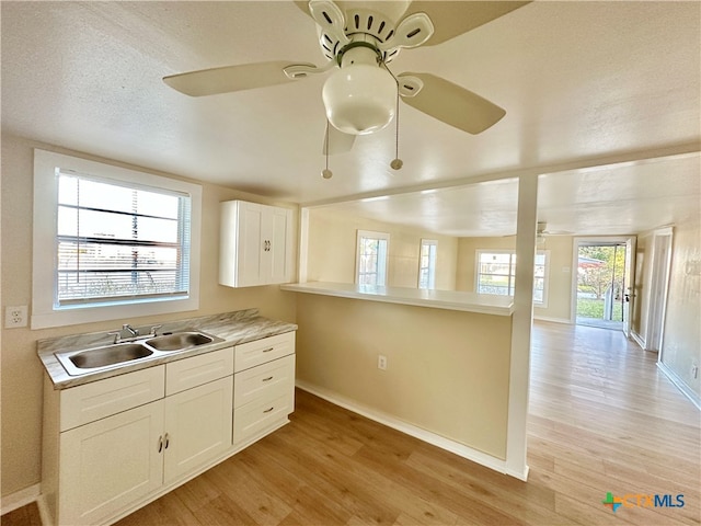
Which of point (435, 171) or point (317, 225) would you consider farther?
point (317, 225)

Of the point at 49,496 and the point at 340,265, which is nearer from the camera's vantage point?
the point at 49,496

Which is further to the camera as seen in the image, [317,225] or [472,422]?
[317,225]

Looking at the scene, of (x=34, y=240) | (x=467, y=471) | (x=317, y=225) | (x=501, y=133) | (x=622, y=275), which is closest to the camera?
(x=501, y=133)

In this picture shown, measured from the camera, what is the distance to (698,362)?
3.21 metres

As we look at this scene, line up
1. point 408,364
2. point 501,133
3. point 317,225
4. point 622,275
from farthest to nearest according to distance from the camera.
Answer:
point 622,275
point 317,225
point 408,364
point 501,133

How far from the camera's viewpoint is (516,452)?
2.03 metres

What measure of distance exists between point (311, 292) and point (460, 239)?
664 centimetres

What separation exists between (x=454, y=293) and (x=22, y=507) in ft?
10.8

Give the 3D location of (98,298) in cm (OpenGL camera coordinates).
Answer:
(-184, -26, -206)

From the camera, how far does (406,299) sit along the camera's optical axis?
7.86 ft

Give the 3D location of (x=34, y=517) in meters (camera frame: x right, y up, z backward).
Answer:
(-1.82, -1.46, -1.63)

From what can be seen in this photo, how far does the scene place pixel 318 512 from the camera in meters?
1.71

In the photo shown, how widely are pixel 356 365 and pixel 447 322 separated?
1.11 meters

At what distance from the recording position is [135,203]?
2.24 meters

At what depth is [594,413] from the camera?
289 centimetres

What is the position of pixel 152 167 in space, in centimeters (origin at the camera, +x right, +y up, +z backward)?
(-153, 74, -220)

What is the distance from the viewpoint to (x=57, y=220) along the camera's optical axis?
185 cm

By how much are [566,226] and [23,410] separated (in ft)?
22.7

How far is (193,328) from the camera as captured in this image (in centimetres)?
247

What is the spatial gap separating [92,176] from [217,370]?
161 centimetres

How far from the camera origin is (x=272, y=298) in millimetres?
3273

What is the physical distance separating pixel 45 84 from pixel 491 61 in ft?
5.59
